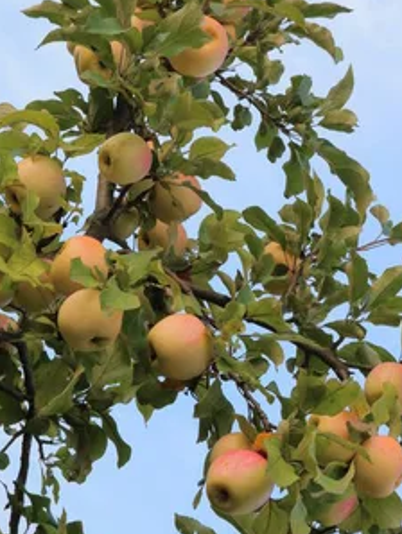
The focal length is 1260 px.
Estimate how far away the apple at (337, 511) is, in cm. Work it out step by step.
Edges: (322, 525), (357, 497)
True span: about 10.4 cm
Span in the image = sqrt((357 - 322)^2 + (525 - 497)^2) = 45 px
Depth = focal length * true span / span in the image = 1260 * 10.4 / 45 = 291.2 cm
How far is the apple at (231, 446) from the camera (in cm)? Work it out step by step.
Edges: (208, 458), (251, 441)
True span: about 11.2 cm
Span in the image = sqrt((251 - 208)^2 + (458 - 441)^2) = 46 px
Depth = focal length * true span / span in the image = 1260 * 11.2 / 46 = 306.8 cm
